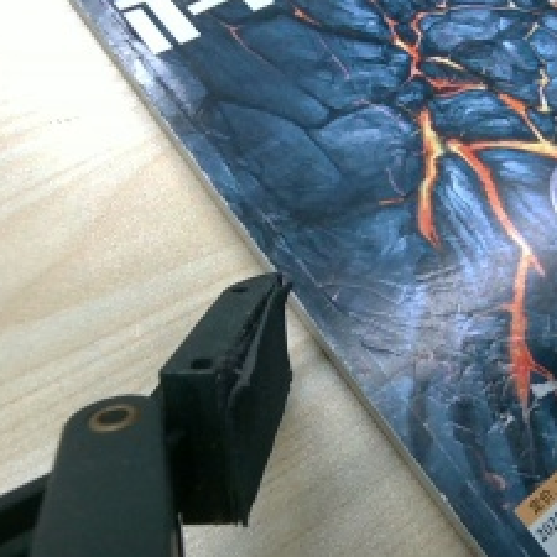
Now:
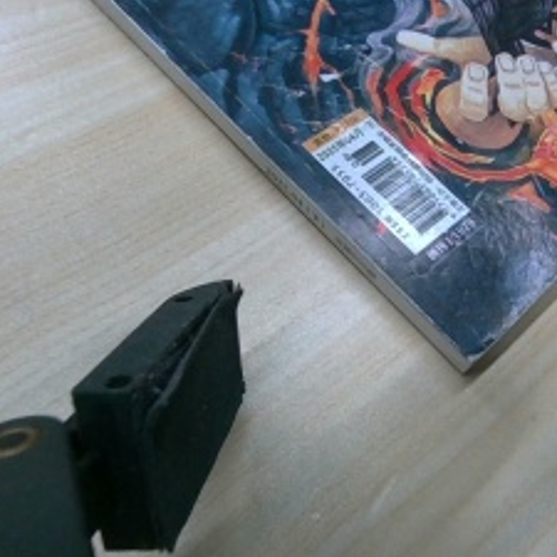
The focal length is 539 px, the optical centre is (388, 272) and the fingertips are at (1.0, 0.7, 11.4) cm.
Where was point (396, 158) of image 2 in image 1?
out of view
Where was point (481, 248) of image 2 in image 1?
out of view
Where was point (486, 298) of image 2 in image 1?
out of view
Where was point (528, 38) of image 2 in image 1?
out of view
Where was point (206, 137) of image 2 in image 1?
[382, 466]
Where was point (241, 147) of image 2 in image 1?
[437, 502]
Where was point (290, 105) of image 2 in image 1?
[496, 439]
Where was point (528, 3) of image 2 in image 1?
out of view
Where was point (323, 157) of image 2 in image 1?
[544, 535]
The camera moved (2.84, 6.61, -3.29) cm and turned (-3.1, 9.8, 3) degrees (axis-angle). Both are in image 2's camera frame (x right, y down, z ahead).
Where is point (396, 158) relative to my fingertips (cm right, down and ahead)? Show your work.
Match in image 1: out of view, so can't triangulate
Depth ≈ 13.4 cm
Right of the camera = (x − centre x) × depth ÷ focal length = (396 − 388) × 13.4 ÷ 539 = 0.2 cm
Down from the camera = (y − centre y) × depth ÷ focal length = (158 − 272) × 13.4 ÷ 539 = -2.8 cm
From the fingertips = (right, down, depth) − fingertips = (0.2, -2.8, 13.4) − (1.0, 0.7, 11.4) = (-0.8, -3.5, 2.0) cm
Between the fingers? no
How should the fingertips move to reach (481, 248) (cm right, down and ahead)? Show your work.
Match in image 1: out of view, so can't triangulate
Depth ≈ 12.5 cm
Right of the camera = (x − centre x) × depth ÷ focal length = (481 − 388) × 12.5 ÷ 539 = 2.2 cm
Down from the camera = (y − centre y) × depth ÷ focal length = (248 − 272) × 12.5 ÷ 539 = -0.6 cm
From the fingertips = (right, down, depth) − fingertips = (2.2, -0.6, 12.5) − (1.0, 0.7, 11.4) = (1.2, -1.3, 1.1) cm
Between the fingers? maybe
